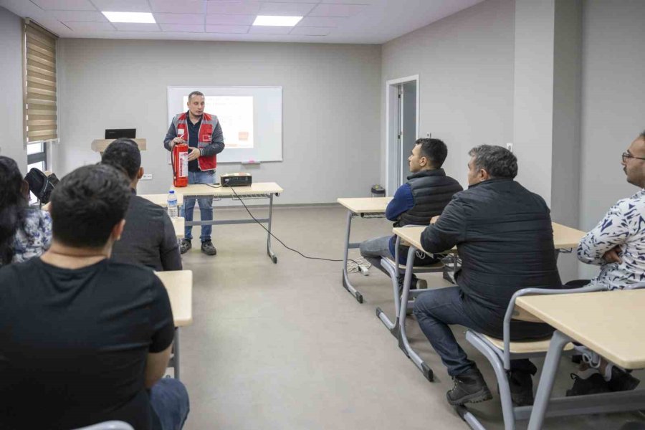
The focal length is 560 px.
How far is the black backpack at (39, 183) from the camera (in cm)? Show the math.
Edge pixels: (54, 173), (40, 203)
Real size: about 26.2 cm
Size in the image = sqrt((54 - 40)^2 + (203 - 173)^2) = 33 px
Distance = focal length * real size / size in the image = 560 * 26.2 / 33 = 444.6 cm
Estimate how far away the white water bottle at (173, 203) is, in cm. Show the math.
Edge pixels: (171, 189), (173, 218)
Real size: about 21.0 cm
Size in the image = sqrt((173 - 171)^2 + (218 - 189)^2) = 29 px
Distance = focal length * real size / size in the image = 560 * 21.0 / 29 = 405.5 cm
